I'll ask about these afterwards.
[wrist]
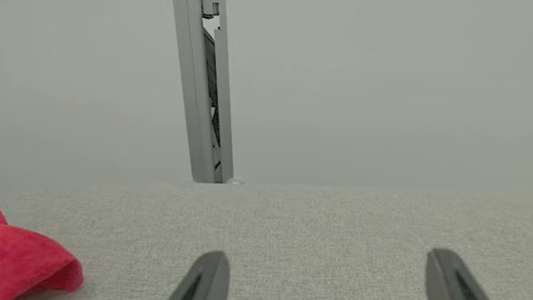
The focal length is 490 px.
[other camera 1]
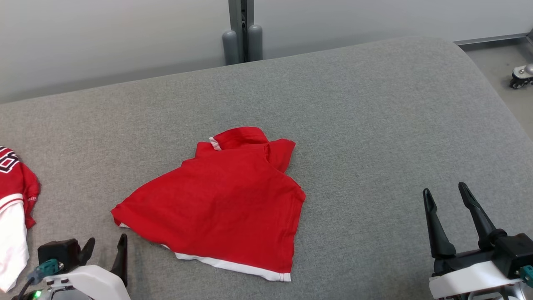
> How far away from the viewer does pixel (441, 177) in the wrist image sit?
Roughly 79.8 cm.
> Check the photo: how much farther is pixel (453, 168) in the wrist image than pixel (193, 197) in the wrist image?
Roughly 33.2 cm.
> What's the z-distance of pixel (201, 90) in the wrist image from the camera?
Roughly 77.7 cm.
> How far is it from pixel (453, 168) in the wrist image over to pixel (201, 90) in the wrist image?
Roughly 42.1 cm.
